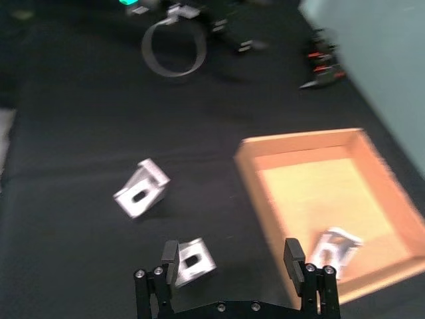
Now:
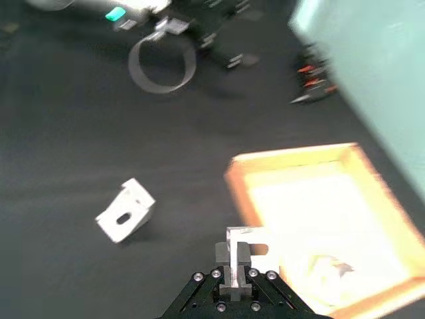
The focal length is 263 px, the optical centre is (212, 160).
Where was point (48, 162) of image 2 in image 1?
[69, 143]
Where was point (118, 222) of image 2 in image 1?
[135, 199]
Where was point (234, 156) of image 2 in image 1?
[243, 139]
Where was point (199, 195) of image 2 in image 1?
[210, 176]
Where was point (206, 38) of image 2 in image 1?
[217, 23]
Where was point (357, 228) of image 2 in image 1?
[361, 209]
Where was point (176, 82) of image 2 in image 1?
[188, 67]
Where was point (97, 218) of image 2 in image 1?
[115, 195]
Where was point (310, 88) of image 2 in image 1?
[319, 73]
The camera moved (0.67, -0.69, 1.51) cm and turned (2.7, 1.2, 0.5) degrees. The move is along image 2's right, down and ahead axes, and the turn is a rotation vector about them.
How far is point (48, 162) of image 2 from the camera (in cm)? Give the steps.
Match in image 1: (69, 143)
Lens distortion: small
Without the rotation = (69, 143) rotated by (-2.7, -1.2, -0.5) degrees = (62, 157)
Parallax in x = 62 − 48 = 14 px
Pixels from centre = 62 − 212 = -150 px
Depth = (focal length × move right − pixels from centre × move ahead) / parallax = (263 × 0.67 − (-150) × 1.51) / 14 = (176.21 − (-226.5)) / 14 = 402.71 / 14 = 28.8 cm
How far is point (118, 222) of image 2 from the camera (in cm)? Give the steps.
Match in image 1: (135, 199)
Lens distortion: small
Without the rotation = (135, 199) rotated by (-2.7, -1.2, -0.5) degrees = (129, 213)
Parallax in x = 129 − 118 = 11 px
Pixels from centre = 129 − 212 = -83 px
Depth = (focal length × move right − pixels from centre × move ahead) / parallax = (263 × 0.67 − (-83) × 1.51) / 11 = (176.21 − (-125.33)) / 11 = 301.54 / 11 = 27.4 cm
